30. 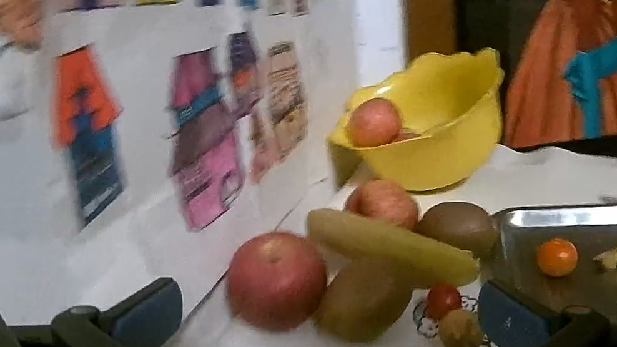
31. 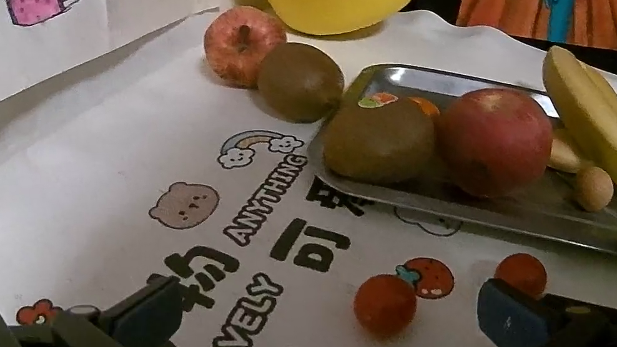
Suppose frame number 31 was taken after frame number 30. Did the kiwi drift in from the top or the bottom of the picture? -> the bottom
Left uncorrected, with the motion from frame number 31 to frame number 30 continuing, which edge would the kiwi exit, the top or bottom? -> bottom
